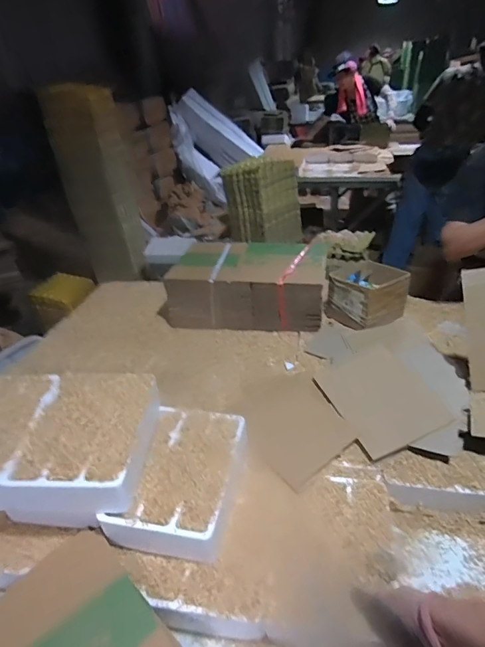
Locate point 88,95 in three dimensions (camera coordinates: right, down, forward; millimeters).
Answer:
(-804, -1193, 2065)

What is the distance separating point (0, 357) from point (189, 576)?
158.8 centimetres

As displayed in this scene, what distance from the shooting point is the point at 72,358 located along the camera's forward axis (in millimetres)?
1066

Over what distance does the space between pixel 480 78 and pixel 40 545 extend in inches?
99.19

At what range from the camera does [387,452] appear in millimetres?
736

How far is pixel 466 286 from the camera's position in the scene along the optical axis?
920 millimetres

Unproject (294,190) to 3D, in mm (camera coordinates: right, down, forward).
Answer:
(271, -690, 2056)

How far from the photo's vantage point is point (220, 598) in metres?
0.560

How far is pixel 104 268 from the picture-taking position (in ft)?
8.320

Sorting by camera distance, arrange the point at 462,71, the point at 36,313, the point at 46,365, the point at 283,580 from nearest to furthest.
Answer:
the point at 283,580, the point at 46,365, the point at 462,71, the point at 36,313

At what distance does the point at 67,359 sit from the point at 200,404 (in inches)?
16.84

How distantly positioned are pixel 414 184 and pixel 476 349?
5.766 feet

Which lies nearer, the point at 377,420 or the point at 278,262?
the point at 377,420

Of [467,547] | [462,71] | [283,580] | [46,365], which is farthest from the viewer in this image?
[462,71]

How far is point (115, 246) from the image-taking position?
247.4 centimetres

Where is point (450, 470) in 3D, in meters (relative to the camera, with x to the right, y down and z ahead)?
(0.366, 0.259, 0.696)

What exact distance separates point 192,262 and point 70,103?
4.999 feet

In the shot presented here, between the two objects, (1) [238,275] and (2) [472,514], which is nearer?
(2) [472,514]

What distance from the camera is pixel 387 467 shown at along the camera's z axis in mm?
708

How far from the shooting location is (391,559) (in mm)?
587

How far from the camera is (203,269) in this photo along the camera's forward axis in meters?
1.102

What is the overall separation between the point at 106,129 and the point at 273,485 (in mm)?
2237

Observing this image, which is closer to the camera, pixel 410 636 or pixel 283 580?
pixel 410 636
